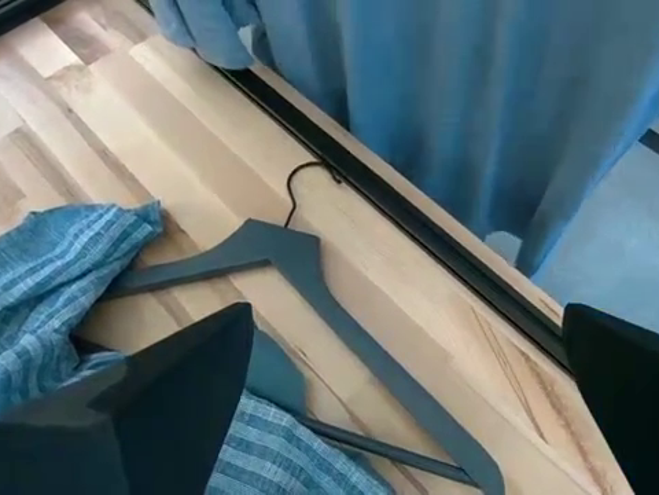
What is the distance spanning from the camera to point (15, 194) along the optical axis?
0.469 metres

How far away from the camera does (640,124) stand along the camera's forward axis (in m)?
0.286

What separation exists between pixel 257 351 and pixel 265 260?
84 mm

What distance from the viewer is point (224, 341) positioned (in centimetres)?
9.0

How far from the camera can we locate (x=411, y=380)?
0.347m

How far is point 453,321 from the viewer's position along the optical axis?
1.210 feet

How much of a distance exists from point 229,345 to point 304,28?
1.194 ft

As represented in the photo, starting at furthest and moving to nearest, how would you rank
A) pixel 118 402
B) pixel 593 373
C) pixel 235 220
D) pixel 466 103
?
pixel 235 220 > pixel 466 103 > pixel 593 373 > pixel 118 402

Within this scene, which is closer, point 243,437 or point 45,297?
point 243,437

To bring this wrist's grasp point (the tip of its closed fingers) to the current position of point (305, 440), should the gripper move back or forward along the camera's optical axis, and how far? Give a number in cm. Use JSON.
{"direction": "forward", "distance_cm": 18.3}

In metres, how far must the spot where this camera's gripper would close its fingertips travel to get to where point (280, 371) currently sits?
0.268

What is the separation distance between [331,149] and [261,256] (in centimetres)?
12.8

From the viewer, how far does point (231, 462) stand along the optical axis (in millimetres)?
285

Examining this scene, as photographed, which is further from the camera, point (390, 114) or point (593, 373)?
point (390, 114)

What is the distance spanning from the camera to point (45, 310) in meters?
0.361

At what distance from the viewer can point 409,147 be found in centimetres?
43.0

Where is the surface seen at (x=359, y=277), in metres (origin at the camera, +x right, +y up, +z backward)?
(0.027, -0.026, -0.395)

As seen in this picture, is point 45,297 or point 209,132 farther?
point 209,132

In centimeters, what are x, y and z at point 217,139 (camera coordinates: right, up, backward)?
(-11.5, 11.2, -47.2)

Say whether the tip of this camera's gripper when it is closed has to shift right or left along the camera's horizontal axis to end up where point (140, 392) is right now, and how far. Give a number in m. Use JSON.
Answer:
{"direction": "left", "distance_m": 0.047}

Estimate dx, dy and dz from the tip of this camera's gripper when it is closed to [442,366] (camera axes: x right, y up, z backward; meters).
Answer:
(0.072, -0.079, -0.247)

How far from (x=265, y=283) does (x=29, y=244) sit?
198 millimetres

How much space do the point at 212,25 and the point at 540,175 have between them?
1.068ft

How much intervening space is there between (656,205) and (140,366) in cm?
155.8

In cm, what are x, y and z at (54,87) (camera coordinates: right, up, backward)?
(-30.7, 18.0, -52.4)

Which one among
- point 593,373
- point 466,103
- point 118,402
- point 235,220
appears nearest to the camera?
point 118,402

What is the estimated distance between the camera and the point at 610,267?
1.189m
